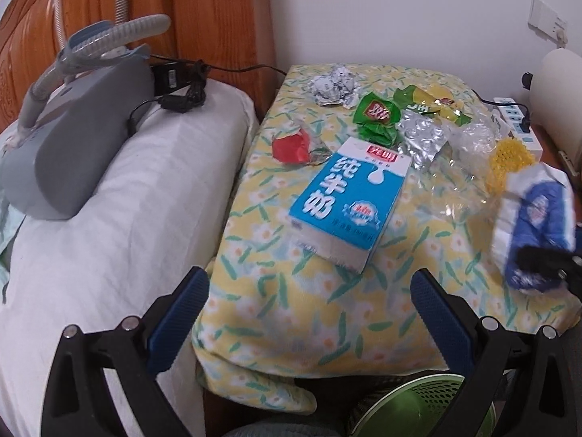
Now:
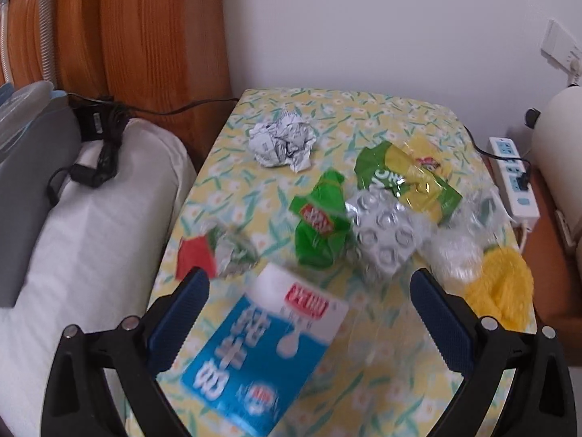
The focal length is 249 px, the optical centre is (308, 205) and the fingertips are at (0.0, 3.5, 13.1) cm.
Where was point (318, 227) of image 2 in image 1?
[380, 116]
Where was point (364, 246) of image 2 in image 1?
[410, 139]
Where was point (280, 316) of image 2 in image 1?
[366, 161]
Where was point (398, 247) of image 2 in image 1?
[434, 139]
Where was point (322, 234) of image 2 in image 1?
[383, 121]
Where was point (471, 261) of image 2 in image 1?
[488, 140]
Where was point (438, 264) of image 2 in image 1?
[465, 144]
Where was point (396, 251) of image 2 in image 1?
[433, 141]
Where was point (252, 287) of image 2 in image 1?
[341, 148]
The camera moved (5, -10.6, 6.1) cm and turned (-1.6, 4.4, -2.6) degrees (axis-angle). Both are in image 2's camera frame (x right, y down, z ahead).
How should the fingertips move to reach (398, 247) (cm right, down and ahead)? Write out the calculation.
In image 1: (434, 139)
Lens distortion: too large to triangulate
Depth by eye ≈ 18.8 cm
Right of the camera ≈ 7.1 cm
Down from the camera ≈ 3.4 cm
Offset = (right, down, depth) - fingertips = (7.1, 3.4, 18.8) - (0.0, 3.5, 13.1) = (7.1, -0.1, 5.7) cm
If I closed now, would that point be between the fingertips? no
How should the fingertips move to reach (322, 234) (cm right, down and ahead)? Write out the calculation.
In image 1: (383, 121)
Lens distortion: small
Without the rotation = (383, 121) rotated by (1.6, -4.4, 2.6) degrees = (367, 118)
Shift in y = 118 - 234 = -116 px
Pixels from centre = 118 - 205 = -87 px
Depth = (focal length * move down - pixels from centre * move ahead) / shift = (249 * (-10.6) - (-87) * 6.1) / (-116) = (-2639.4 - (-530.7)) / (-116) = -2108.7 / (-116) = 18.2 cm
Right of the camera = (x - centre x) * depth / focal length = (322 - 308) * 18.2 / 249 = 1.0 cm
Down from the camera = (y - centre y) * depth / focal length = (234 - 205) * 18.2 / 249 = 2.1 cm
Offset = (right, down, depth) - fingertips = (1.0, 2.1, 18.2) - (0.0, 3.5, 13.1) = (1.0, -1.4, 5.1) cm
If I closed now, would that point be between the fingertips? no
